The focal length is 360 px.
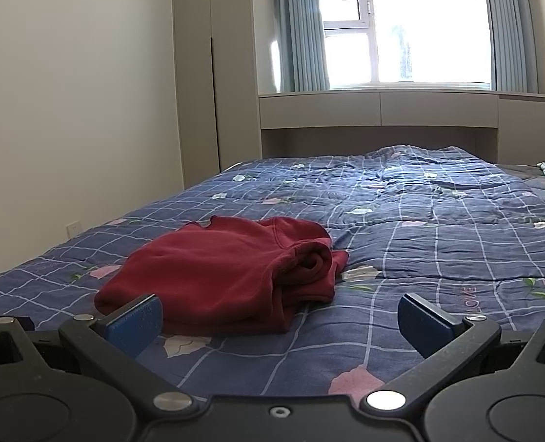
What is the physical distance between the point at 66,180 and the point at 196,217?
1.00 m

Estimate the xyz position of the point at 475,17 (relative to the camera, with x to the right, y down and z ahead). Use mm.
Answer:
(1417, -1412, 1969)

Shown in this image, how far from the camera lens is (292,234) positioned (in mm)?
490

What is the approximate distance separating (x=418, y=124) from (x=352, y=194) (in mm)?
1217

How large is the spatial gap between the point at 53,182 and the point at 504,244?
61.50 inches

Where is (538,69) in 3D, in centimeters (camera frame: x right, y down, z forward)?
(179.7, -101.1, 182.2)

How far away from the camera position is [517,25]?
1.77 m

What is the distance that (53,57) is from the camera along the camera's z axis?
124.9 cm

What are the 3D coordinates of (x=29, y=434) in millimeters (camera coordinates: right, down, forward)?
(-39, 34, 41)

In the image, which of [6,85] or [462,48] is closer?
[6,85]

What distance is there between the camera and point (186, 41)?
2062 millimetres

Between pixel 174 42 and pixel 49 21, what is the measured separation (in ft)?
3.33

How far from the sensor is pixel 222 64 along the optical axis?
2.04 m

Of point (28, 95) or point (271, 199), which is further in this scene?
point (28, 95)

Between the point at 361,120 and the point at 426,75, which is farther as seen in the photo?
the point at 426,75

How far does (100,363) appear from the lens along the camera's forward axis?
0.07 metres

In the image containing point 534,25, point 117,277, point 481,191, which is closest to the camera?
point 117,277

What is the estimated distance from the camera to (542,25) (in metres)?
1.63

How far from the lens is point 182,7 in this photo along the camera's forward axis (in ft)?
6.57

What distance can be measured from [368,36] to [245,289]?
8.063 ft

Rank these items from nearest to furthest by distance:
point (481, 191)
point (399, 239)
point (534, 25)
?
point (399, 239) → point (481, 191) → point (534, 25)

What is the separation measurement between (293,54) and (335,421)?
2.55m

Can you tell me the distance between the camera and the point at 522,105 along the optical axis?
1.60 metres
